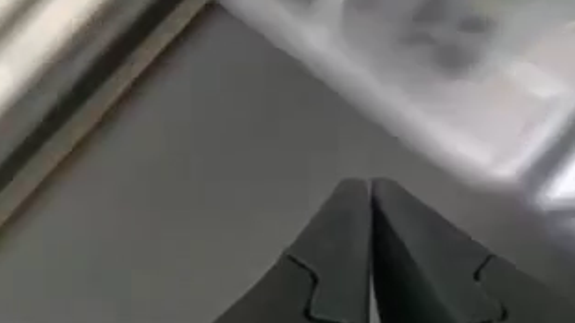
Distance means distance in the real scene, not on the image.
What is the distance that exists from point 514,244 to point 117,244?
13.7 cm

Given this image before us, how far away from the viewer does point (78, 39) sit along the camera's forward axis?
241 mm

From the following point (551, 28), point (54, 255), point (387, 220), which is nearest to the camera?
point (387, 220)

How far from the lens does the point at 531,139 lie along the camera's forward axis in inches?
7.19

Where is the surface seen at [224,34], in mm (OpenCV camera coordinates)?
(-24, -50, 232)

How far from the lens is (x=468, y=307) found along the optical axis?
0.063m

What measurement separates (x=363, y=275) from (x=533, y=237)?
0.127m

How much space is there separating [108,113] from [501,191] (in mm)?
152

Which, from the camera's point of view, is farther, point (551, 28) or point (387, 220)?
point (551, 28)

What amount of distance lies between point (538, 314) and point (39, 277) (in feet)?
0.688

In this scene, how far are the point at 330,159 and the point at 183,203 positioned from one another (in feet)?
0.184

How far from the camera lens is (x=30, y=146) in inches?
9.64

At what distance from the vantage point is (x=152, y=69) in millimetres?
240

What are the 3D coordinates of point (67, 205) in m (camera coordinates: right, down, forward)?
(-0.085, 0.017, 0.237)

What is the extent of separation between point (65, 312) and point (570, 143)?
182 millimetres

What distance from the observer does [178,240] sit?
21.5cm

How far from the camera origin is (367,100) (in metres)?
0.204

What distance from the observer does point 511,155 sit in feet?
0.601

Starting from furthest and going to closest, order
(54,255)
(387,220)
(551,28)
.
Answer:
(54,255)
(551,28)
(387,220)

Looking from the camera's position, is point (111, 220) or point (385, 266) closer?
point (385, 266)

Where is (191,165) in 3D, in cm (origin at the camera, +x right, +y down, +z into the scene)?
(-3.5, 0.1, 22.2)

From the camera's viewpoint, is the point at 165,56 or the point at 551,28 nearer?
the point at 551,28

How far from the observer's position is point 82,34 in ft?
0.790
